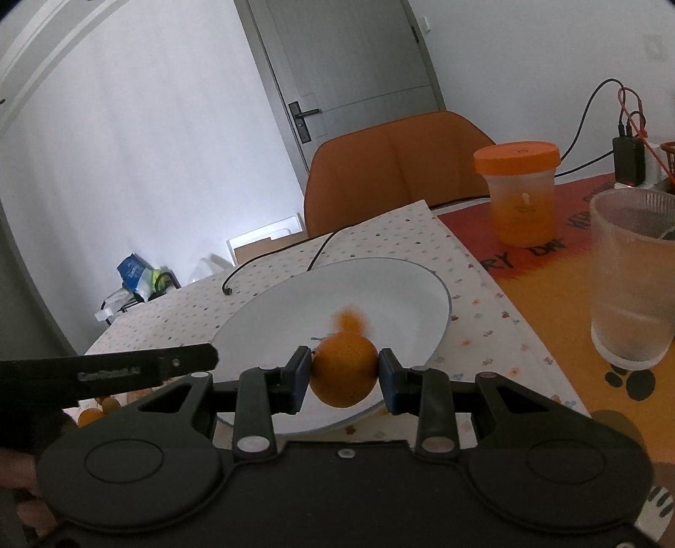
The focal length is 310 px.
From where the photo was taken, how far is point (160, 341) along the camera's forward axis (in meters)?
0.38

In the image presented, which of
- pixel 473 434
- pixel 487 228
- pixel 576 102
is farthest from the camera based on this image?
pixel 576 102

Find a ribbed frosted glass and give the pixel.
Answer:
(633,278)

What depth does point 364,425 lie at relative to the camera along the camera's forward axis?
0.600 feet

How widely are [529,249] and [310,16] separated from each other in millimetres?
1634

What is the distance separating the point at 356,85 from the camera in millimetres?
1373

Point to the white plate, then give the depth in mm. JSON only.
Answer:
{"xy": [405, 291], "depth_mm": 260}

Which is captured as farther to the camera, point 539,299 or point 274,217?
point 274,217

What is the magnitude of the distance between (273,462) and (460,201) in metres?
0.53

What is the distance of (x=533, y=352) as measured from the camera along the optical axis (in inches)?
7.00

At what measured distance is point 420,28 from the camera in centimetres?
120.1

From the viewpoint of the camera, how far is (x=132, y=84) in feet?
4.10

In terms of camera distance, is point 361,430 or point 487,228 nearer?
point 361,430

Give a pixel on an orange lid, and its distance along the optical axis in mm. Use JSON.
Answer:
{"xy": [519, 160], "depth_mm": 252}

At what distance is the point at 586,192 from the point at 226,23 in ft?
5.88

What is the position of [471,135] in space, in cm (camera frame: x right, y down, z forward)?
(26.8, -31.3, 59.8)

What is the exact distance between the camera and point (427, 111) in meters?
1.43

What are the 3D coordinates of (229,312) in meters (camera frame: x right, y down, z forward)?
(-0.152, 0.043, 0.385)

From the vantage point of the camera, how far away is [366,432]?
0.18 metres

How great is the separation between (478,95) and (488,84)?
12.1 centimetres
